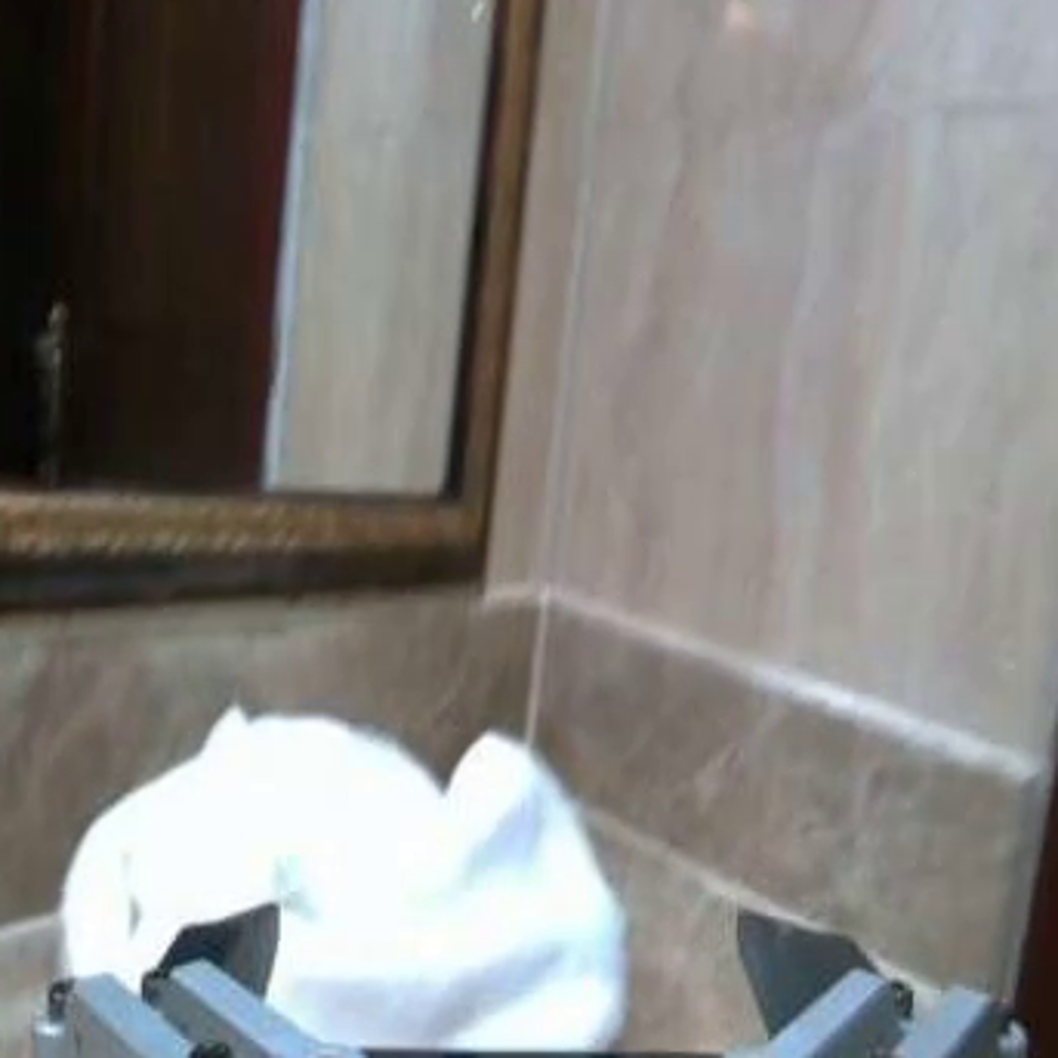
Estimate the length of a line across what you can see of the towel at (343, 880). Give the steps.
Real size ~ 28.2 cm
Edge pixels: (76, 855), (622, 907)
Apparent size = sqrt((622 - 76)**2 + (907 - 855)**2) = 548 px
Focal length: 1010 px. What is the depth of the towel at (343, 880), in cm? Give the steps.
Depth = focal length * real size / apparent size = 1010 * 28.2 / 548 = 52.0 cm
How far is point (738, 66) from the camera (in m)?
0.709
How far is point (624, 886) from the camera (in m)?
0.677
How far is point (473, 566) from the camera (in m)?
0.726
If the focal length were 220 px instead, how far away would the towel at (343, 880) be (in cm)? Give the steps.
Depth = focal length * real size / apparent size = 220 * 28.2 / 548 = 11.3 cm
